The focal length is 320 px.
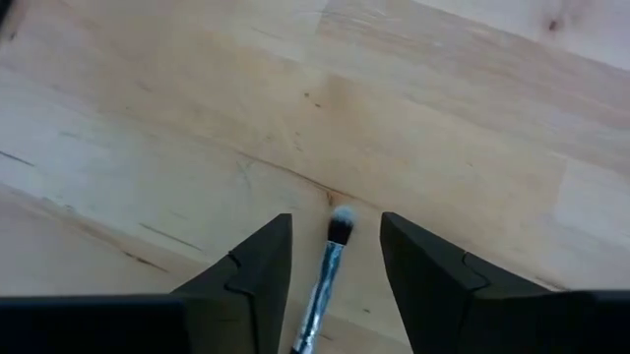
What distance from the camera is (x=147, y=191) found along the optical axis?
0.127 m

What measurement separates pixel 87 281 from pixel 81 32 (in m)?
0.104

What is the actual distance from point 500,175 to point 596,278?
0.051 meters

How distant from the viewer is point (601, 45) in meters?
0.131

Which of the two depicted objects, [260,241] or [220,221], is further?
[220,221]

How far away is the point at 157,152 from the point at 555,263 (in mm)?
162

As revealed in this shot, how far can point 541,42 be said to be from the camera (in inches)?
5.17

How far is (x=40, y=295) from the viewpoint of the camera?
0.402 ft

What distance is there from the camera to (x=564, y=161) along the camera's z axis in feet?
0.410

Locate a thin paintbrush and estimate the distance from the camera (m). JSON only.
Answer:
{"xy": [330, 264], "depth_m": 0.121}

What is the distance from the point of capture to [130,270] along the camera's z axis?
0.123 metres

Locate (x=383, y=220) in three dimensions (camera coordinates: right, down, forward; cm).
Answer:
(2.4, 1.6, 10.8)

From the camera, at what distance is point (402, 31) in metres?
0.133

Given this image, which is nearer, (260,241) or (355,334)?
(260,241)

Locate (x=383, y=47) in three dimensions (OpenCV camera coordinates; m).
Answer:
(0.029, -0.053, 0.133)

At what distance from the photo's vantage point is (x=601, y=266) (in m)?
0.120

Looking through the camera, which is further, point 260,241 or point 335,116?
point 335,116

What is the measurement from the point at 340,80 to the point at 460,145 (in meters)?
0.055
